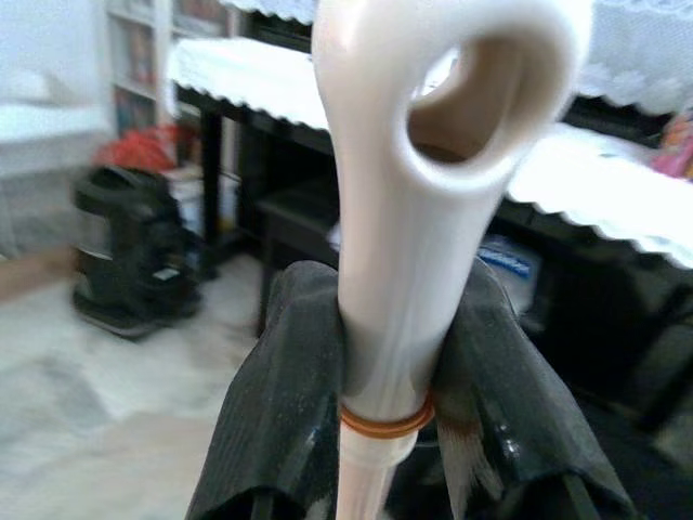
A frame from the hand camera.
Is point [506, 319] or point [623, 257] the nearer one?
point [506, 319]
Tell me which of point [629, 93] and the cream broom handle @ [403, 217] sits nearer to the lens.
the cream broom handle @ [403, 217]
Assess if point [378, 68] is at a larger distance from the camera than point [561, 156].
no
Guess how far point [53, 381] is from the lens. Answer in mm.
1012 mm
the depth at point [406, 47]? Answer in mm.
62 mm
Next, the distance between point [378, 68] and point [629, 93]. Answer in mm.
1107 mm
